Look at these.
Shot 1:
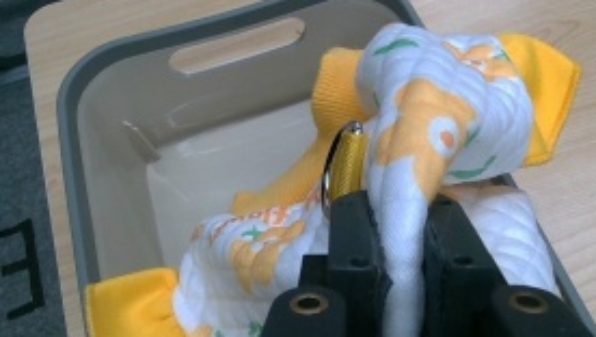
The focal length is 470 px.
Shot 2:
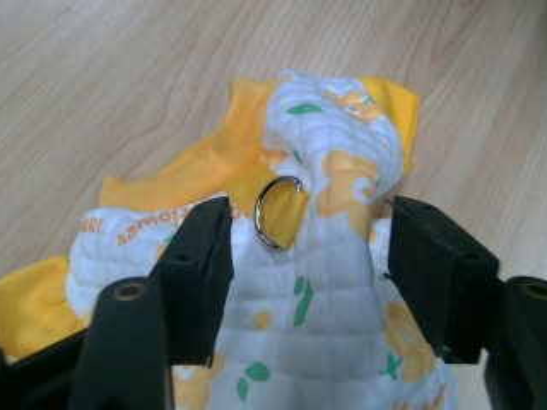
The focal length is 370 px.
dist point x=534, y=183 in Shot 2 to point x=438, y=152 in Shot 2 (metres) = 0.05
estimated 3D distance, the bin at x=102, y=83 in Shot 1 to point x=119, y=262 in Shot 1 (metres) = 0.10
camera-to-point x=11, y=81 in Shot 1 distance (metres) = 1.21
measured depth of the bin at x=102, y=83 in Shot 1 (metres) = 0.28
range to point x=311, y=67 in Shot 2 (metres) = 0.22
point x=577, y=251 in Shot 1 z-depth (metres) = 0.27
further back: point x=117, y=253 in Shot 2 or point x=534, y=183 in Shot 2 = point x=534, y=183 in Shot 2
